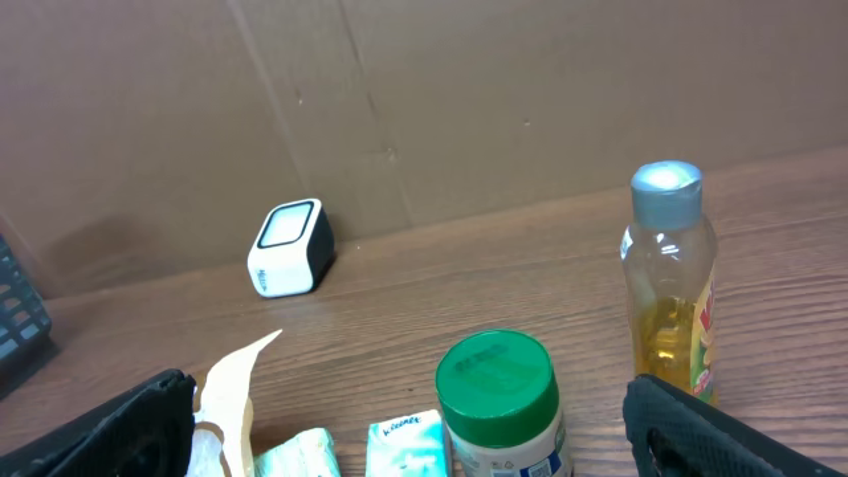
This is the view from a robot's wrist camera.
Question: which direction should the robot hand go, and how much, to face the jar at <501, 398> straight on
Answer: 41 millimetres to the right, then 94 millimetres down.

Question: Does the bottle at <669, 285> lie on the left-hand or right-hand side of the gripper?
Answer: Right.

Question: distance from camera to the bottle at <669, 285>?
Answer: 215 millimetres.

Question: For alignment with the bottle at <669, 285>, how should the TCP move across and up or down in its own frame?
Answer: 125 millimetres to the right, then 40 millimetres down.

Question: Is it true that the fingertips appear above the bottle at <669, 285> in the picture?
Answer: No.

